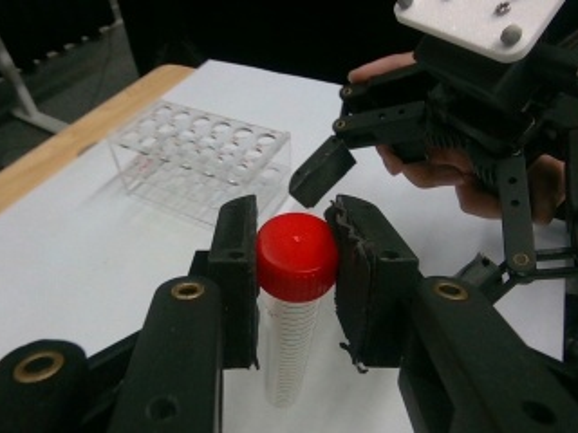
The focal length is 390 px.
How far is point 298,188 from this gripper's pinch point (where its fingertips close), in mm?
115

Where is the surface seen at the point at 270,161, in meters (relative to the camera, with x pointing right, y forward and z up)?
(-0.017, 0.337, 0.047)

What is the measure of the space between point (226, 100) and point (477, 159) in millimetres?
413

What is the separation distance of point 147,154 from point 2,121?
5.873ft

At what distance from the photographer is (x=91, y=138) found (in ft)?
1.68

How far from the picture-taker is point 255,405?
0.850 ft

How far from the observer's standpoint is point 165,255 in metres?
0.35

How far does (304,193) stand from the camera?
0.759ft

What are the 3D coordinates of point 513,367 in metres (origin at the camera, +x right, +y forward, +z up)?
(0.031, 0.056, -0.021)

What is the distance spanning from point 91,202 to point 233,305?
375mm

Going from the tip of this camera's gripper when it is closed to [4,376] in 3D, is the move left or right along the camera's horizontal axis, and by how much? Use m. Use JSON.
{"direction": "left", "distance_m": 0.040}

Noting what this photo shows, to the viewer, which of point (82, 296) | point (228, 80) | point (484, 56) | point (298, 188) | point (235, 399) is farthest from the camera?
point (228, 80)

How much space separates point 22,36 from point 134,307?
2.28 meters

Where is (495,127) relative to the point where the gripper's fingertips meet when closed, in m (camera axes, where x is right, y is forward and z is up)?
(0.091, 0.067, 0.047)

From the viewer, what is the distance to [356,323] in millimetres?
85

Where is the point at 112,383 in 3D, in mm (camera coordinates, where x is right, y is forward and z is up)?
(-30, 64, -28)

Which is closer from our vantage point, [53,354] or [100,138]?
[53,354]

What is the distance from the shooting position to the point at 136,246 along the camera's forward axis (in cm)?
35.4

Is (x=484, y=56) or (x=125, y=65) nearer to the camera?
(x=484, y=56)

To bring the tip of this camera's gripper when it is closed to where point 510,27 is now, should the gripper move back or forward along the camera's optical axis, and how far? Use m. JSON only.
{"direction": "forward", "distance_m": 0.029}

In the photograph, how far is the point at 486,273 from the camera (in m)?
0.17

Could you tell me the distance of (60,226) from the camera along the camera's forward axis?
372mm

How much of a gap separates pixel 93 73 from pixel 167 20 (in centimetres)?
79.6

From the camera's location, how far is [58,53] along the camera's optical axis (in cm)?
212.2

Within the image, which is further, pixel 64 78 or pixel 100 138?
pixel 64 78

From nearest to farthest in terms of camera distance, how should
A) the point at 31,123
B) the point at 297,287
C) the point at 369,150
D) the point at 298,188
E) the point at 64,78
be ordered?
1. the point at 297,287
2. the point at 298,188
3. the point at 369,150
4. the point at 31,123
5. the point at 64,78

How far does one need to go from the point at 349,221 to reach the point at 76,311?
29.4cm
